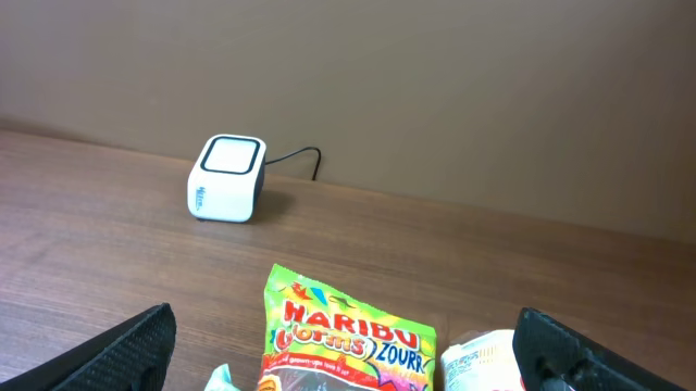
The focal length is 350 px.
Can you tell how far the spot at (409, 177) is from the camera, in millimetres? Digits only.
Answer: 626
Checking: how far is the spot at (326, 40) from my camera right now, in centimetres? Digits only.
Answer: 54.6
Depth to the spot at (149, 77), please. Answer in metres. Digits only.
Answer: 0.619
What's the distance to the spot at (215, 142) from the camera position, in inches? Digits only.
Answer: 21.0
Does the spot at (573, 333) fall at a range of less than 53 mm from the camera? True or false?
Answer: False.
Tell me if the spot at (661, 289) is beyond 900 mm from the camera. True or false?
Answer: False.
